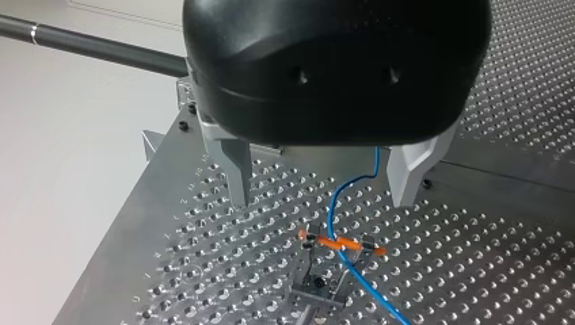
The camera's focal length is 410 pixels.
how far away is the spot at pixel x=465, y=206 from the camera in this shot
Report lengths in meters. 0.434
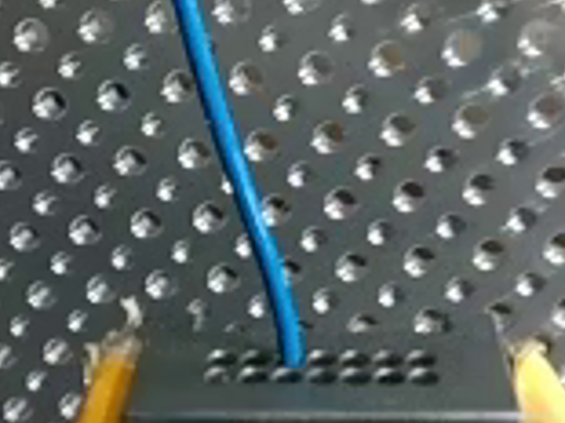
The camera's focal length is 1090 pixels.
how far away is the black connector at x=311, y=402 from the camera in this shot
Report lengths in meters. 0.113
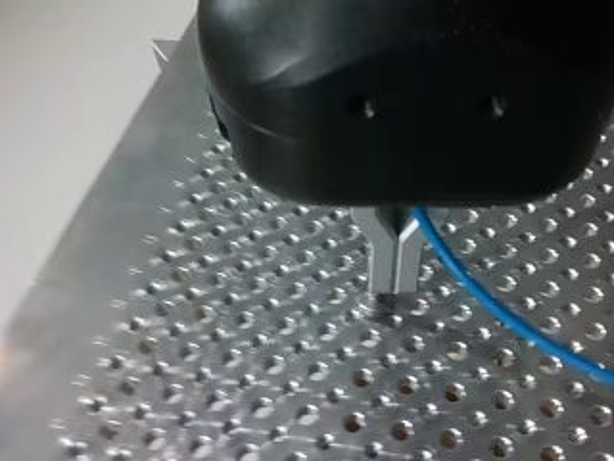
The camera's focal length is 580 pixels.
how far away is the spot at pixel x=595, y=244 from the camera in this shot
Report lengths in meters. 0.284
